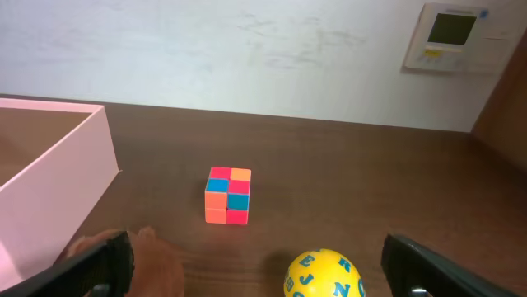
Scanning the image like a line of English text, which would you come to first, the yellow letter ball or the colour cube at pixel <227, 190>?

the colour cube

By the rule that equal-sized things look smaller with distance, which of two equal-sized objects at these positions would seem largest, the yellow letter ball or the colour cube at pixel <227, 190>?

the yellow letter ball

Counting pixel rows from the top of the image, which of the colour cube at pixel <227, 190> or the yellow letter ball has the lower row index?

the colour cube

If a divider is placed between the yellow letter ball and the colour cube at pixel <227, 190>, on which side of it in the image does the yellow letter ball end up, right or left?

right

